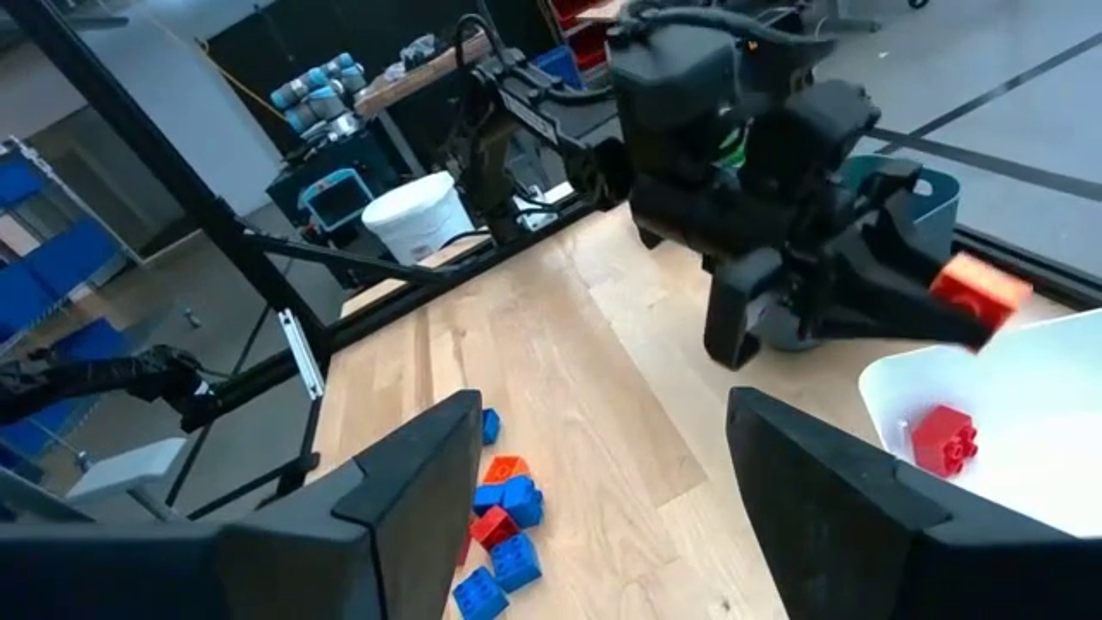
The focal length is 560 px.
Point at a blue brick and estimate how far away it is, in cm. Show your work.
Pixel: (522, 502)
Edge pixels: (521, 476), (521, 526)
Size in the image = 526 − 476 = 50 px
Actual size ≈ 4.1 cm
Distance from the camera = focal length × actual size ÷ size in the image = 560 × 4.1 ÷ 50 = 45.9 cm
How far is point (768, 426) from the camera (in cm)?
8.8
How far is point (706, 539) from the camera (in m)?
0.395
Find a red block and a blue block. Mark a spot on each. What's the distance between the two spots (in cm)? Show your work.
Red block: pixel (942, 436), depth ≈ 34.2 cm
Blue block: pixel (513, 558), depth ≈ 43.2 cm
Difference across the image ≈ 29.5 cm
Depth difference = 43.2 − 34.2 = 9.0 cm
Distance = √(difference across the image² + depth difference²) = √(29.5² + 9.0²) = 30.8 cm
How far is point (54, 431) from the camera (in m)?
3.051
